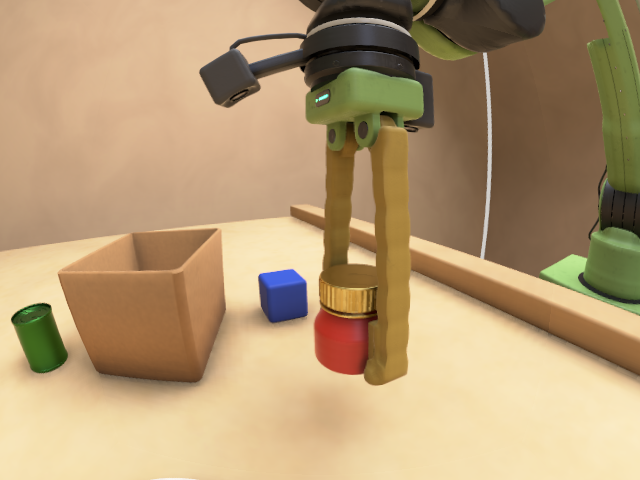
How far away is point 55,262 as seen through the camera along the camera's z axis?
1.793 feet

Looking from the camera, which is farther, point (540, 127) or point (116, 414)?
point (540, 127)

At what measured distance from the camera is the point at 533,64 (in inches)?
62.91

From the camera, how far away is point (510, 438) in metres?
0.153

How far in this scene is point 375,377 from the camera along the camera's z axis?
0.156 meters

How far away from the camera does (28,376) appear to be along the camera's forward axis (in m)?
0.182

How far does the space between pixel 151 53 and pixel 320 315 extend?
5.045 feet

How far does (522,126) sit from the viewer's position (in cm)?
184.8

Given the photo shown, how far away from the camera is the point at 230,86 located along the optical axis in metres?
0.131

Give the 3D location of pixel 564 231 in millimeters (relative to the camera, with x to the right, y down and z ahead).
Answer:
(1768, -61, 1656)

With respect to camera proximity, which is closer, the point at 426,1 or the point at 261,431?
the point at 426,1

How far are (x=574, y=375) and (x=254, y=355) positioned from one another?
0.326 meters

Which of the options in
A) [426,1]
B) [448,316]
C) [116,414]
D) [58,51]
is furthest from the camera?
[58,51]

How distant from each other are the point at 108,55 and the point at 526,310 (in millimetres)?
1748

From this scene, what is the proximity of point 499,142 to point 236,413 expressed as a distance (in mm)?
2620

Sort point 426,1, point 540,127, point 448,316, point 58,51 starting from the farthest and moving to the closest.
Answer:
point 540,127
point 58,51
point 448,316
point 426,1

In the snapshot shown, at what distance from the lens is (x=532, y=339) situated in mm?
269

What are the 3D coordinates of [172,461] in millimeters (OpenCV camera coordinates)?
(-100, 150, 146)

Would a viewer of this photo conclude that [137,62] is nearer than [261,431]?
No

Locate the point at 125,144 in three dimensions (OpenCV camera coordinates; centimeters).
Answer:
(-91.2, -44.8, 114.7)

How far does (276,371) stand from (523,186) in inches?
95.10

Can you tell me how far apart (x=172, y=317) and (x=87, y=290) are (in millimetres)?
82

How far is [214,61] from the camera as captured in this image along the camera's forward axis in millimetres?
126
